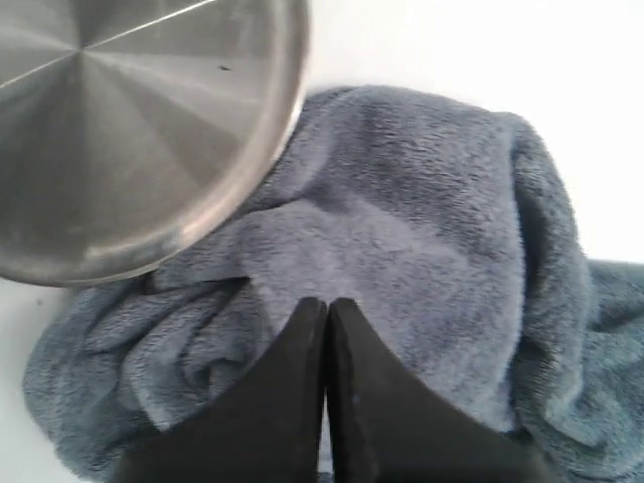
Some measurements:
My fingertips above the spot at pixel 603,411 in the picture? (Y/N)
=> Y.
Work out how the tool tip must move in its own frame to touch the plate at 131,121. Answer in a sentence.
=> The displacement from the fingertips to the plate at 131,121 in the end-effector frame is 10.6 cm left, 2.8 cm up and 18.3 cm forward.
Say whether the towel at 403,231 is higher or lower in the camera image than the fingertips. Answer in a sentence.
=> The towel at 403,231 is higher in the camera image.
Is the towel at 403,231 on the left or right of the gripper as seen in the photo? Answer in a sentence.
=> With the gripper as reference, the towel at 403,231 sits to the right.
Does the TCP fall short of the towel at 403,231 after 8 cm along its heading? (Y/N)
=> Y
